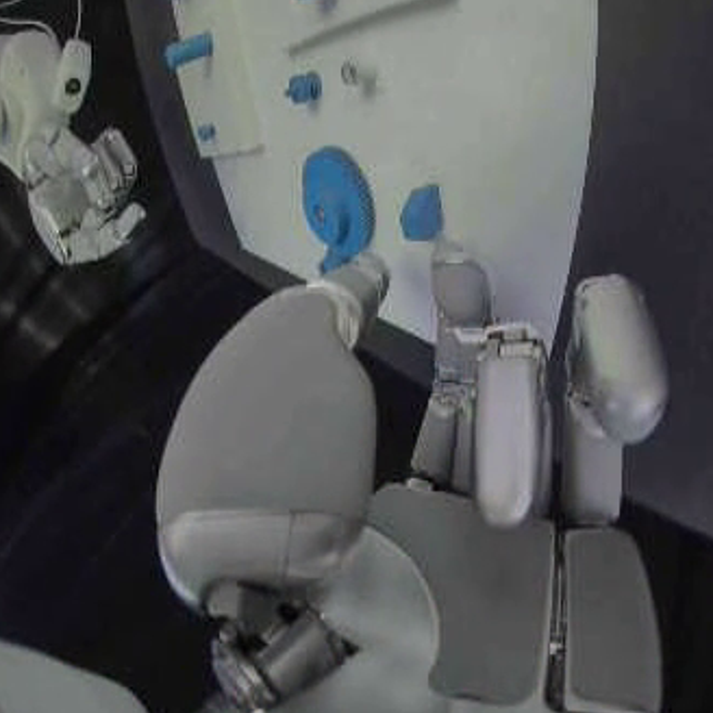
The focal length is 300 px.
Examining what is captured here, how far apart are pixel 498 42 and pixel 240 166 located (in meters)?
0.251

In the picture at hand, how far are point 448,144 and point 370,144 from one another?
4.9 cm

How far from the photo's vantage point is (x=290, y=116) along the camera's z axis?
0.577 feet

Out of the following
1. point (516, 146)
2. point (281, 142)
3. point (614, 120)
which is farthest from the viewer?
point (281, 142)

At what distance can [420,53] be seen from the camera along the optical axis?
0.328 ft

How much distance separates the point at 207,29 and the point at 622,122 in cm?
29.9

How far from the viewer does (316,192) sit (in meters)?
0.176

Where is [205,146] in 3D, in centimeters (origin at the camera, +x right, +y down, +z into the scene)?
(-17.3, -17.8, 27.0)

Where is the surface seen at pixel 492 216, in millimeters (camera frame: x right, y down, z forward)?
(65, -54, 125)

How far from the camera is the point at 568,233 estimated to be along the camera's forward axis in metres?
0.104

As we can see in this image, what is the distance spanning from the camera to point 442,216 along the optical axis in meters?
0.144

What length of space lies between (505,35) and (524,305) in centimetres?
10.7

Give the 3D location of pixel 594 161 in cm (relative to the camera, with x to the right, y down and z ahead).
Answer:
(9.3, -6.1, 8.0)

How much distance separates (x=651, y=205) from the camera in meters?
0.072

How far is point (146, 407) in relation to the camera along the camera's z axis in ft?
2.664

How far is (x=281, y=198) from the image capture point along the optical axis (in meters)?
0.240

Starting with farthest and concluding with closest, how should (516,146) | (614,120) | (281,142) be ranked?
(281,142)
(516,146)
(614,120)

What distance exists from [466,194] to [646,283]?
0.314 feet

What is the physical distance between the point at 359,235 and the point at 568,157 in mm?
123

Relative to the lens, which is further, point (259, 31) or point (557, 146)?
point (259, 31)

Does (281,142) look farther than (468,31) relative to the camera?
Yes

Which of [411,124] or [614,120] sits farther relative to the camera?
[411,124]

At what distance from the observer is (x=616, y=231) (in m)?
0.089
